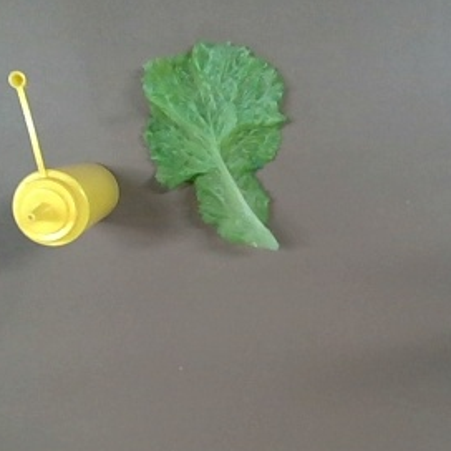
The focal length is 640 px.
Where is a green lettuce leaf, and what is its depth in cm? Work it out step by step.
Position in the image: (214, 130)
Opposite edges: (214, 45), (214, 226)
Size in the image = 226 − 45 = 181 px
Actual size ≈ 14.1 cm
Depth = focal length × actual size / size in the image = 640 × 14.1 / 181 = 49.9 cm
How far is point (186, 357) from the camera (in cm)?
57.2
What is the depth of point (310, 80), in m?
0.517
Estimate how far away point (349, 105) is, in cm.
52.2
